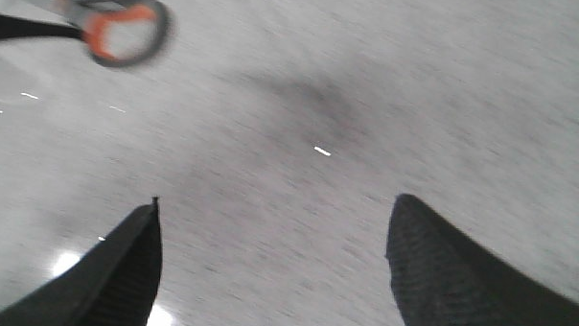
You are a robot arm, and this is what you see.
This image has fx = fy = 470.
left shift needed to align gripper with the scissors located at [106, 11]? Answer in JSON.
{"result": true}

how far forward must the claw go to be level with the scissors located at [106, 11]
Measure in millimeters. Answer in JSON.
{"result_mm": 172}

